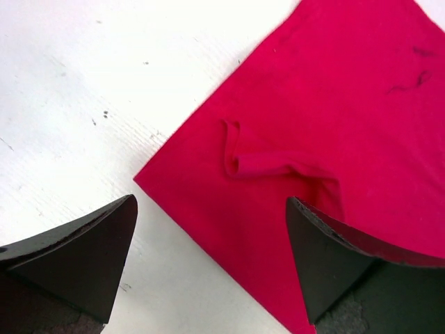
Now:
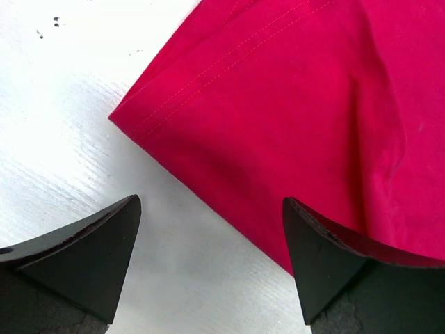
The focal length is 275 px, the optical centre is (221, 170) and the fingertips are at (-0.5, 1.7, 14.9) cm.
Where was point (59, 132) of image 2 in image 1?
[97, 187]
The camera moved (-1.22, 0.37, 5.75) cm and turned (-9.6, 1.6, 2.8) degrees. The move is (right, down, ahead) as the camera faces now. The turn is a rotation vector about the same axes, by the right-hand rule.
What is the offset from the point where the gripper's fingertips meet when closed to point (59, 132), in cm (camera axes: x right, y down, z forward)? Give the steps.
In image 1: (97, 187)
Lens distortion: small
Without the rotation = (97, 187) rotated by (9.6, -1.6, -2.8) degrees = (87, 147)
Shift in x = 87 - 59 = 28 px
Pixels from centre = 87 - 221 = -134 px
Depth = (focal length * move right - pixels from centre * move ahead) / shift = (275 * (-1.22) - (-134) * 5.75) / 28 = (-335.5 - (-770.5)) / 28 = 435 / 28 = 15.5 cm
Right of the camera = (x - centre x) * depth / focal length = (59 - 221) * 15.5 / 275 = -9.1 cm
Down from the camera = (y - centre y) * depth / focal length = (132 - 170) * 15.5 / 275 = -2.1 cm
Offset = (right, down, depth) - fingertips = (-9.1, -2.1, 15.5) - (-0.5, 1.7, 14.9) = (-8.6, -3.8, 0.6) cm
Between the fingers? no
